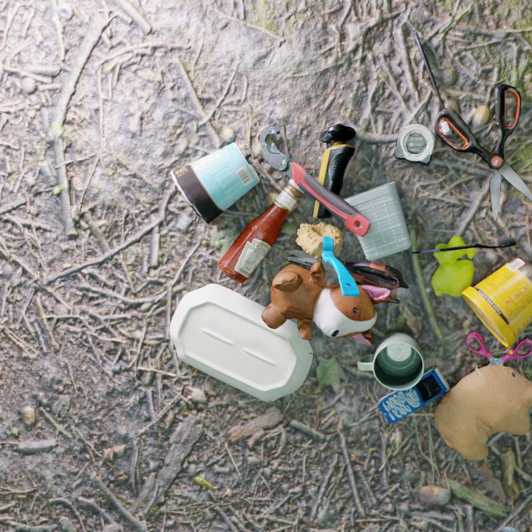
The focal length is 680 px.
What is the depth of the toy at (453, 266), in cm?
116.6
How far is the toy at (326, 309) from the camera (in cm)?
115.0
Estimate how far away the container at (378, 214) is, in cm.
114.0
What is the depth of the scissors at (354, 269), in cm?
117.7
